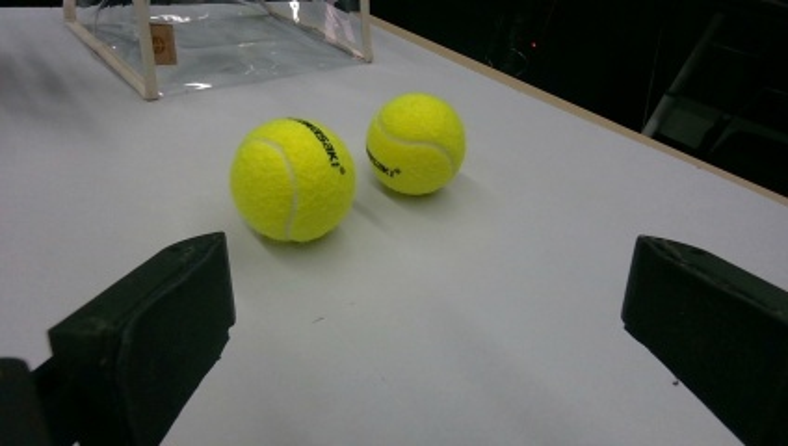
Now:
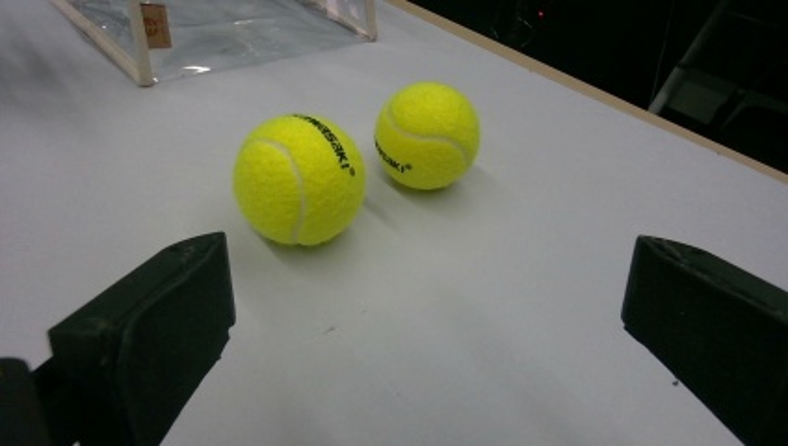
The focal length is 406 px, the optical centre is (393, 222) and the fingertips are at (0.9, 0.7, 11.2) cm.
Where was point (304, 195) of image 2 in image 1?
[296, 190]
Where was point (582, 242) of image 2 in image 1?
[571, 248]
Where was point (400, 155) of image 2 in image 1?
[389, 160]
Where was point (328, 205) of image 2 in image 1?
[318, 200]
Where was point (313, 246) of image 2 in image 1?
[305, 242]
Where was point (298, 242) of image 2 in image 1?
[291, 238]
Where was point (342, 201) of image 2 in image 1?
[332, 197]
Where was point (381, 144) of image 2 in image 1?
[372, 150]
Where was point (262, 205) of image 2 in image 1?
[257, 199]
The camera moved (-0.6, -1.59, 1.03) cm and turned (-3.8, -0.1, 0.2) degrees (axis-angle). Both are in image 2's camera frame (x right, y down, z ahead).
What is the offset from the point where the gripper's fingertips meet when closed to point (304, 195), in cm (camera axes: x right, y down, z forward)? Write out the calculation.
Match in image 1: (296, 190)
Lens distortion: small
With the camera's turn undone = (296, 190) rotated by (3.8, 0.1, -0.2) degrees = (296, 163)
Shift in y = 163 - 195 = -32 px
Pixels from centre = 163 - 222 = -59 px
Depth = (focal length * move down - pixels from centre * move ahead) / shift = (406 * (-1.59) - (-59) * 1.03) / (-32) = (-645.54 - (-60.77)) / (-32) = -584.77 / (-32) = 18.3 cm
Right of the camera = (x - centre x) * depth / focal length = (304 - 393) * 18.3 / 406 = -4.0 cm
Down from the camera = (y - centre y) * depth / focal length = (195 - 222) * 18.3 / 406 = -1.2 cm
Offset = (right, down, depth) - fingertips = (-4.0, -1.2, 18.3) - (0.9, 0.7, 11.2) = (-4.9, -1.9, 7.1) cm
Between the fingers? no
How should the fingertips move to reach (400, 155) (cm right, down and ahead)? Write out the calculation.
Match in image 1: (389, 160)
Lens distortion: small
With the camera's turn undone = (389, 160) rotated by (3.8, 0.1, -0.2) degrees = (389, 132)
Shift in y = 132 - 155 = -23 px
Pixels from centre = 132 - 222 = -90 px
Depth = (focal length * move down - pixels from centre * move ahead) / shift = (406 * (-1.59) - (-90) * 1.03) / (-23) = (-645.54 - (-92.7)) / (-23) = -552.84 / (-23) = 24.0 cm
Right of the camera = (x - centre x) * depth / focal length = (400 - 393) * 24.0 / 406 = 0.4 cm
Down from the camera = (y - centre y) * depth / focal length = (155 - 222) * 24.0 / 406 = -4.0 cm
Offset = (right, down, depth) - fingertips = (0.4, -4.0, 24.0) - (0.9, 0.7, 11.2) = (-0.5, -4.7, 12.8) cm
Between the fingers? no
